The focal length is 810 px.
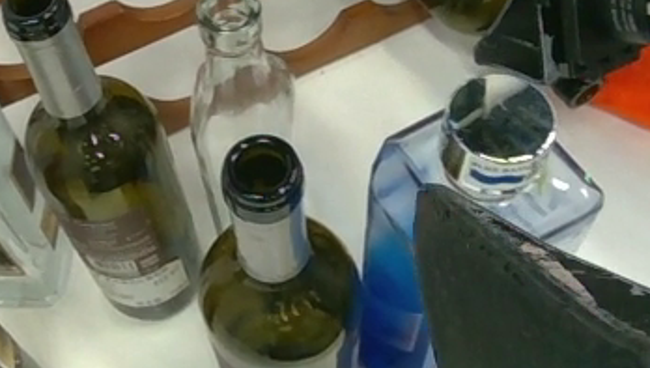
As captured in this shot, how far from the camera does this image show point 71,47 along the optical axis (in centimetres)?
33.6

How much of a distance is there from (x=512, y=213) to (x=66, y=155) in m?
0.219

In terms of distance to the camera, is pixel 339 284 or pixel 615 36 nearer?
pixel 339 284

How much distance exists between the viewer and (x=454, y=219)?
0.434 feet

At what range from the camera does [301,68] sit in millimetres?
640

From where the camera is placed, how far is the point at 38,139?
0.391 m

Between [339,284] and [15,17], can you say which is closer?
[15,17]

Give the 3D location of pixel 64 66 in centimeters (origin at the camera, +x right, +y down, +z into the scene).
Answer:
(-11.5, -5.2, 34.2)

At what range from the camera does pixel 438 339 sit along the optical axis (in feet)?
0.469

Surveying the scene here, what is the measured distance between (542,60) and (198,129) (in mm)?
235

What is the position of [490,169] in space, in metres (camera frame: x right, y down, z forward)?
(0.050, -0.005, 0.264)

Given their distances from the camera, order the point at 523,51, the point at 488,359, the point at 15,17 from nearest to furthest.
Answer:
the point at 488,359 → the point at 15,17 → the point at 523,51

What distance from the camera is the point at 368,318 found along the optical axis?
0.423 metres

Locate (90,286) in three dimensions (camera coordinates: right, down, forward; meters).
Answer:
(-0.167, 0.073, 0.564)

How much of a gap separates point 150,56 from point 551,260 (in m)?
0.587

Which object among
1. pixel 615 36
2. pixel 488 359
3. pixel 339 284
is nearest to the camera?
pixel 488 359

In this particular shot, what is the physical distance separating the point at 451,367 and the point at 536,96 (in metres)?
0.153

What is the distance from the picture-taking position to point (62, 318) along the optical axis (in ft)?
1.811

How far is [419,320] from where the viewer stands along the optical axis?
14.41 inches

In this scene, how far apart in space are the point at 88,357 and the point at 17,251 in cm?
9.9

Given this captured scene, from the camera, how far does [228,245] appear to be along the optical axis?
358mm

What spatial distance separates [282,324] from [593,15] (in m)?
0.272
